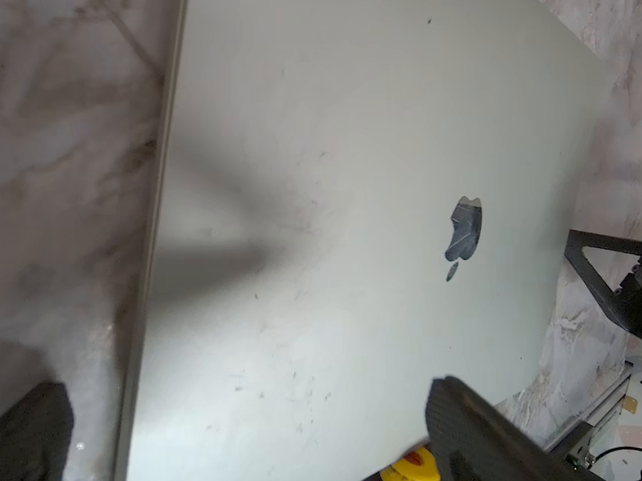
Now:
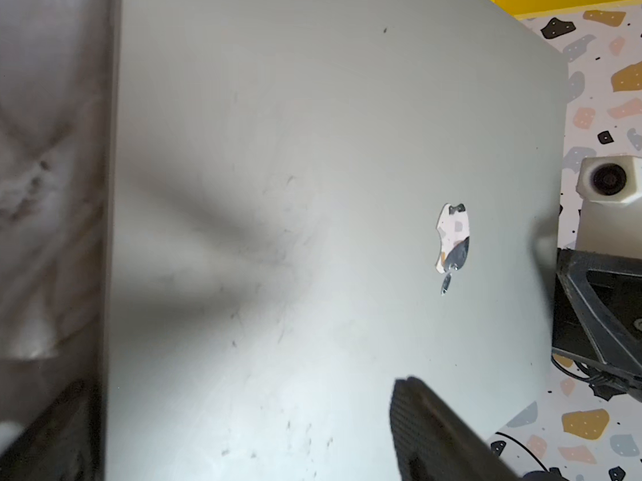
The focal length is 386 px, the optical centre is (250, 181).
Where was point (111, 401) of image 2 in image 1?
moved
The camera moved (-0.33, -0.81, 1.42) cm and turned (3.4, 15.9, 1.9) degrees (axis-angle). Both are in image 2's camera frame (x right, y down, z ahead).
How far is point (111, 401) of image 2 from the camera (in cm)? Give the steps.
In image 1: it moved, so can't triangulate
Depth ≈ 8.7 cm
